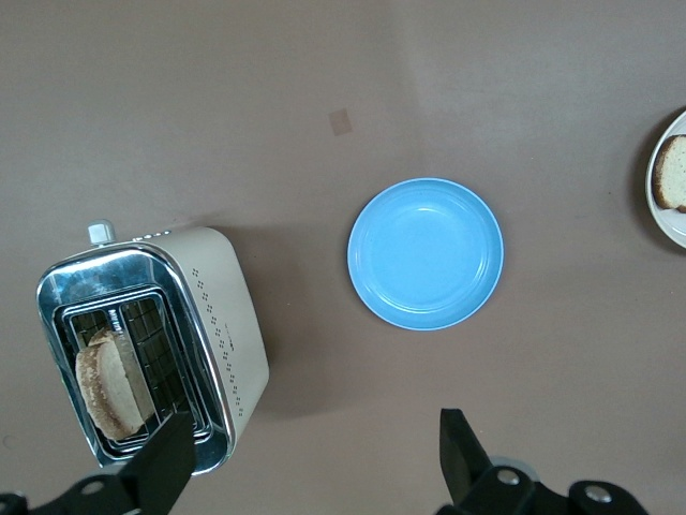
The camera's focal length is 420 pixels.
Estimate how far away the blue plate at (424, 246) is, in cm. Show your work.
Physical size ≈ 20.1 cm
Edges: (347, 254), (503, 254)
Size in the image = 503 - 347 = 156 px
Distance = focal length · physical size / size in the image = 420 · 20.1 / 156 = 54.1 cm
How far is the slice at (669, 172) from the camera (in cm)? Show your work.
Physical size ≈ 8.7 cm
Edges: (669, 137), (669, 208)
Size in the image = 208 - 137 = 71 px
Distance = focal length · physical size / size in the image = 420 · 8.7 / 71 = 51.5 cm
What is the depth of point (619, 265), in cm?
55.0
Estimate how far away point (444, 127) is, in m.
0.529
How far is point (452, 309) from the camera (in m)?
0.557
